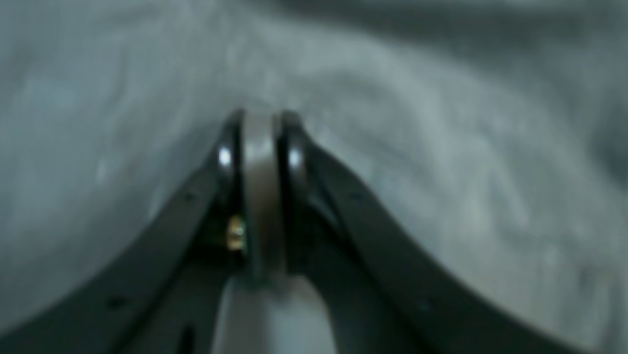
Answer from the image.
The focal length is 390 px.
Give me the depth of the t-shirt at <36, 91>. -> Maybe 10.7 cm.
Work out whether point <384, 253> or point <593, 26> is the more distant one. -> Probably point <593, 26>.
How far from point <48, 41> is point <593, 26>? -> Roughly 17.4 cm in a straight line.
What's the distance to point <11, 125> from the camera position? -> That's 10.5 cm.
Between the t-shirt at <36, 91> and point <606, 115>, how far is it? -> Estimated: 18.2 cm.
